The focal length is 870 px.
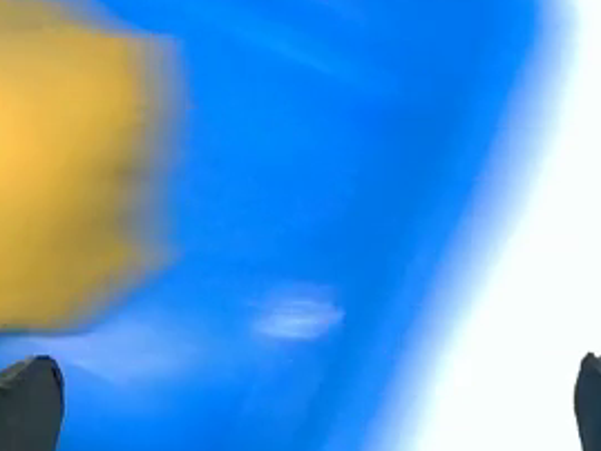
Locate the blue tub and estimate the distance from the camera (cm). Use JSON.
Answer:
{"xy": [409, 128], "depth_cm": 41.4}

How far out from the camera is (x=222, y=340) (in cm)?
39.5

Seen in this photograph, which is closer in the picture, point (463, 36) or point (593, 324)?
point (463, 36)

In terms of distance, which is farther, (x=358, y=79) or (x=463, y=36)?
(x=358, y=79)

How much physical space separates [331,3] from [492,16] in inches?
3.42

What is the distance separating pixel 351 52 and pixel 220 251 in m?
0.112

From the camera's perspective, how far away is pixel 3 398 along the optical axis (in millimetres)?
126

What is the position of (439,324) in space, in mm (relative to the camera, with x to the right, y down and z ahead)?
(45, 32, 279)

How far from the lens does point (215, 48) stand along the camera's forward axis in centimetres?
42.1

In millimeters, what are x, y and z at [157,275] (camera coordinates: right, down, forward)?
(-64, 23, 399)

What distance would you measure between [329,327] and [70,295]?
11.3 centimetres

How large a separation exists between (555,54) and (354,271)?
0.146 meters

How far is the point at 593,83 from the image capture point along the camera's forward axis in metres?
0.426

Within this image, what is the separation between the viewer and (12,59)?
378 millimetres

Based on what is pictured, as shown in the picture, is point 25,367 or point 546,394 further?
point 546,394

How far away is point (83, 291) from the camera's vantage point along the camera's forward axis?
38.3 cm

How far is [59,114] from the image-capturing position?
0.374m

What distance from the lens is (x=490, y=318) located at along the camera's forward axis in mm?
402
